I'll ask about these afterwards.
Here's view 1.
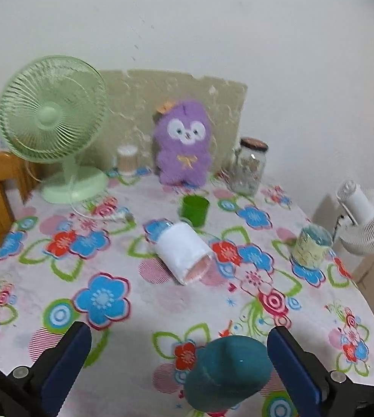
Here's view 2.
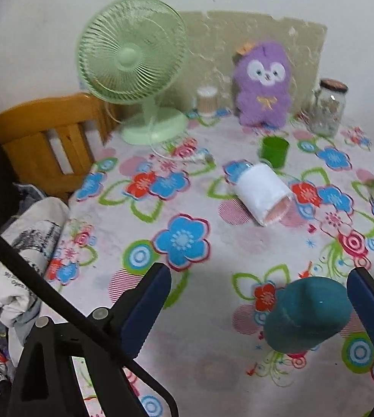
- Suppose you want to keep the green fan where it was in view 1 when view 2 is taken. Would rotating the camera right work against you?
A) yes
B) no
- B
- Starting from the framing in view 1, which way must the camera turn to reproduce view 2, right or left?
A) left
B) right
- A
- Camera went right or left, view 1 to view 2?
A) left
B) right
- A
